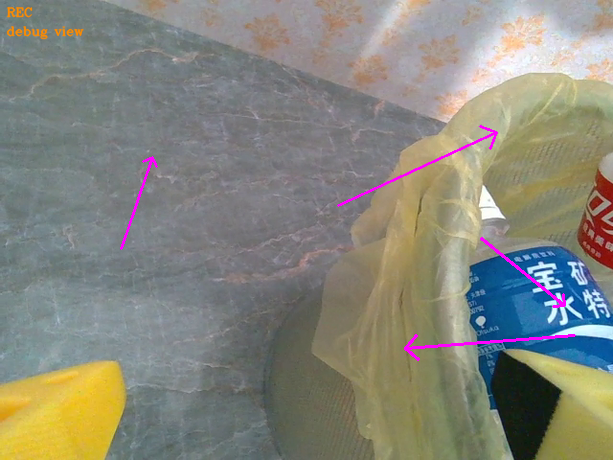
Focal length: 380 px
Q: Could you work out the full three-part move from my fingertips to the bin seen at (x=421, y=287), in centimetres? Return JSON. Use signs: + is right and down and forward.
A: {"right_cm": 3.6, "down_cm": -0.5, "forward_cm": 2.9}
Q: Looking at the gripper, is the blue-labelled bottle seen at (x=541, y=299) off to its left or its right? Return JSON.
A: {"result": "right"}
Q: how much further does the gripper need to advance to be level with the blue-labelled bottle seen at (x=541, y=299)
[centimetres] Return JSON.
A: {"result_cm": 3.4}
